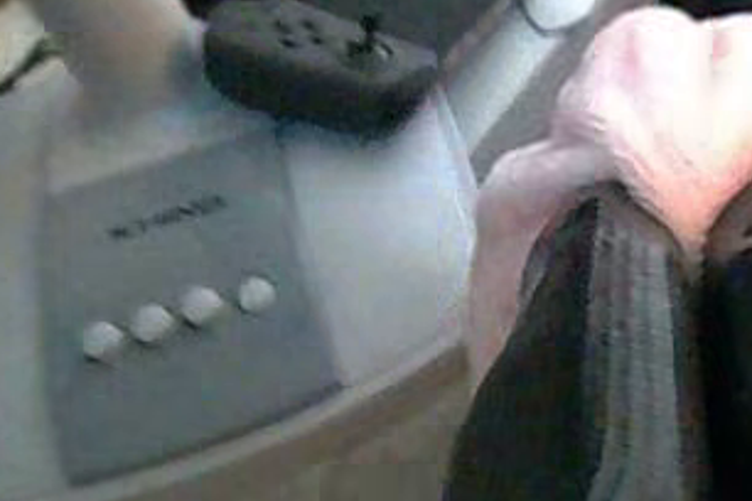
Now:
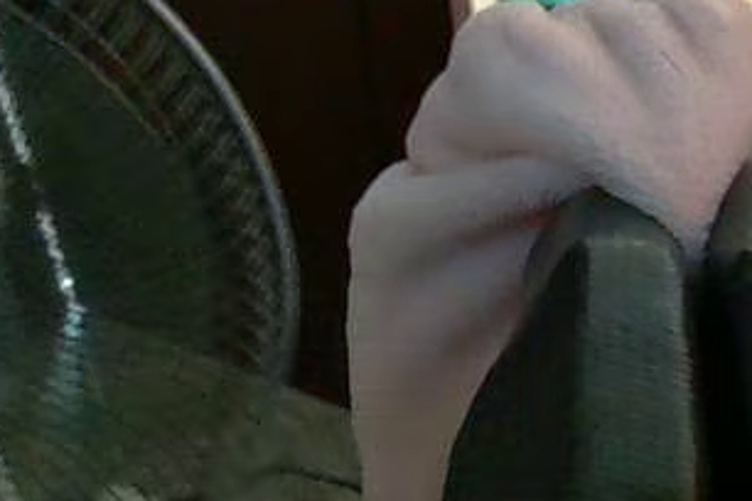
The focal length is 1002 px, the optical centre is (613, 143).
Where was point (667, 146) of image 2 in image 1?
moved
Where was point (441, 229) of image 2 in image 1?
moved
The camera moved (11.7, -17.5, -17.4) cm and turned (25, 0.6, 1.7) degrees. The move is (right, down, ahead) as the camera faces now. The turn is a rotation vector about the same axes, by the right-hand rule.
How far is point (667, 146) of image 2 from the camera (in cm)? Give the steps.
Match in image 1: it moved, so can't triangulate
Depth ~ 9.1 cm
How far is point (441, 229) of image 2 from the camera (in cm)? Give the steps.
Match in image 1: it moved, so can't triangulate
Depth ~ 10.5 cm
